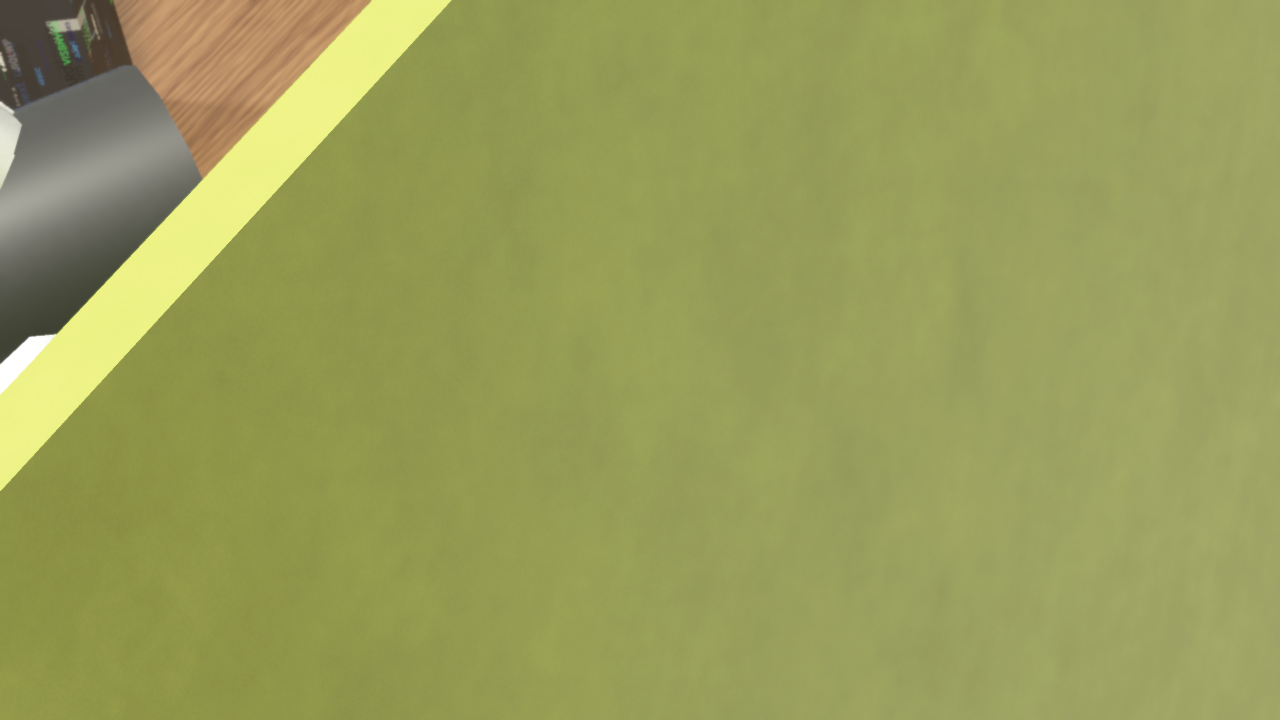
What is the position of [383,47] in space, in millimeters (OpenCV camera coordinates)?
(-60, -73, 889)

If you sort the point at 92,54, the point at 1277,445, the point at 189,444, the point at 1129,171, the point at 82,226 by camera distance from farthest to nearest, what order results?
the point at 92,54
the point at 1277,445
the point at 1129,171
the point at 82,226
the point at 189,444

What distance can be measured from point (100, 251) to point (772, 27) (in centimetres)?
21.6

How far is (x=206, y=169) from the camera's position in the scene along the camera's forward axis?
1.764m

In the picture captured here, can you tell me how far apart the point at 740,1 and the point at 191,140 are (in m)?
0.792

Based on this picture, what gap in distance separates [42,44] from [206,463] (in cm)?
94.1

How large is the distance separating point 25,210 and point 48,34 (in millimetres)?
642

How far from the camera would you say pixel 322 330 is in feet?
2.865

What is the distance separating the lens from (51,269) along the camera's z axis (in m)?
1.116

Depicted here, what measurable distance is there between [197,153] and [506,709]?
840mm

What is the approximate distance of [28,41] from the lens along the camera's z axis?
1.747m

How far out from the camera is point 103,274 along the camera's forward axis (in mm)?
1121

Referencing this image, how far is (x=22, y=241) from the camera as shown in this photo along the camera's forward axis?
3.659ft

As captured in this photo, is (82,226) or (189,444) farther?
(82,226)

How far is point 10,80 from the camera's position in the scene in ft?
5.780

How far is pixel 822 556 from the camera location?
113.3cm

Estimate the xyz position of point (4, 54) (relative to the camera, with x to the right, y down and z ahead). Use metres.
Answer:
(-0.294, -0.141, 1.753)

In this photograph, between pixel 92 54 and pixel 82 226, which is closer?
pixel 82 226

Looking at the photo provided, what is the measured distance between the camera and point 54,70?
69.13 inches

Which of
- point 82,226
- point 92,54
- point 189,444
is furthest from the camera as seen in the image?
point 92,54

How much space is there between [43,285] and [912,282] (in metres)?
0.263

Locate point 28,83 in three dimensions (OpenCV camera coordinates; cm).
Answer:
(-28.4, -12.9, 176.2)
